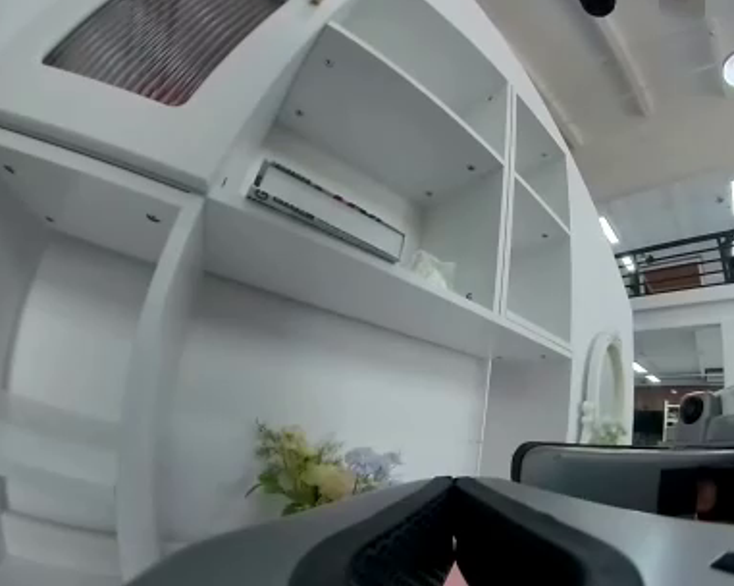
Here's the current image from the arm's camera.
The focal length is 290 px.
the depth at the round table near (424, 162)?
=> Can't see any round table
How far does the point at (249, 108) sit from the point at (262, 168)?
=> 2.7 inches
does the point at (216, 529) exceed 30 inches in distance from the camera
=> Nope
